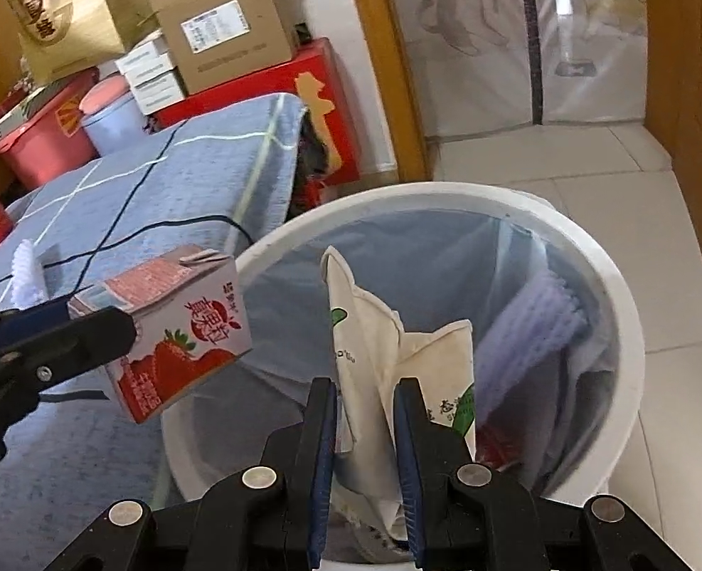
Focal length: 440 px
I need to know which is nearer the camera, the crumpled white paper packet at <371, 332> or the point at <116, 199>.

the crumpled white paper packet at <371, 332>

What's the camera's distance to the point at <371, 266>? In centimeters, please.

30.7 cm or so.

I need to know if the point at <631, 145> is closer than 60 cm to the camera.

nope

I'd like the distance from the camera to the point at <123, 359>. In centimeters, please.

Close to 14.7 cm.

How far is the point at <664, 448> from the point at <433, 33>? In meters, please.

Straight line: 1.167 m.

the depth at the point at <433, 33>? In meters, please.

I'd say 1.095 m.

